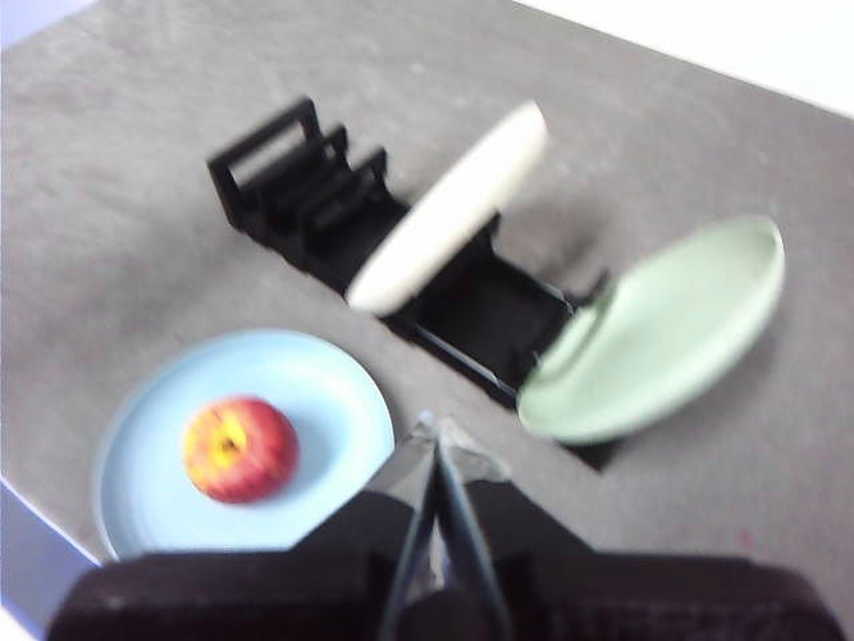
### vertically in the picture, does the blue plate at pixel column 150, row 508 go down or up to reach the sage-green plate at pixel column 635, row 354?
up

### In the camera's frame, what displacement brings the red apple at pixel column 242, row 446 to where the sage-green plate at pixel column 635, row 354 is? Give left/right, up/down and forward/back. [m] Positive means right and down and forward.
+0.262, -0.056, +0.039

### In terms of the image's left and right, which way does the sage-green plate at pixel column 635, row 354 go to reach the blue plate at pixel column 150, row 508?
left

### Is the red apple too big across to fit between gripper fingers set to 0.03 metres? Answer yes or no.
yes

